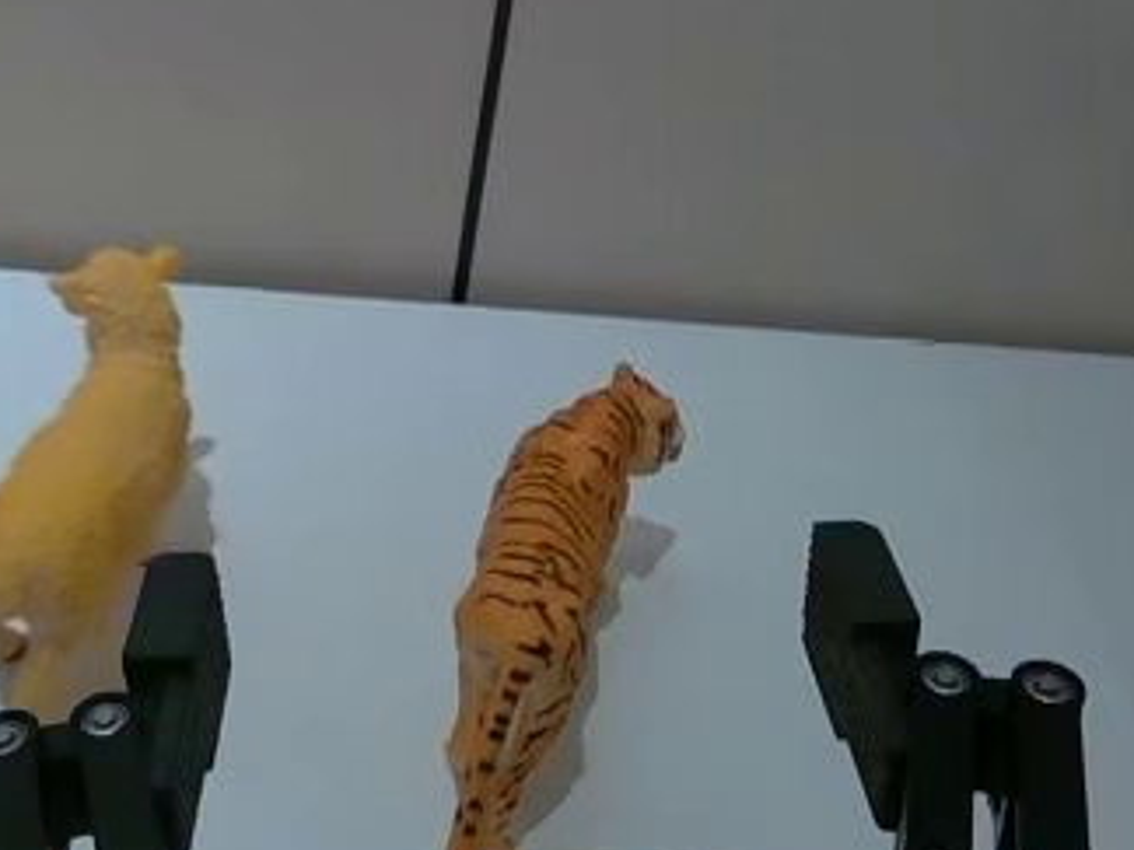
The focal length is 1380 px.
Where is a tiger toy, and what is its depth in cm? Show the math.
Pixel: (554, 582)
Opposite edges: (467, 587), (595, 635)
Apparent size = √((595 - 467)² + (635 - 587)²) = 137 px
Real size ≈ 2.4 cm
Distance from the camera = focal length × real size / apparent size = 1380 × 2.4 / 137 = 24.2 cm
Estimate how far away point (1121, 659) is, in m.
0.304
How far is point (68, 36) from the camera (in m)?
0.344
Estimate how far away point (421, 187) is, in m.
0.373
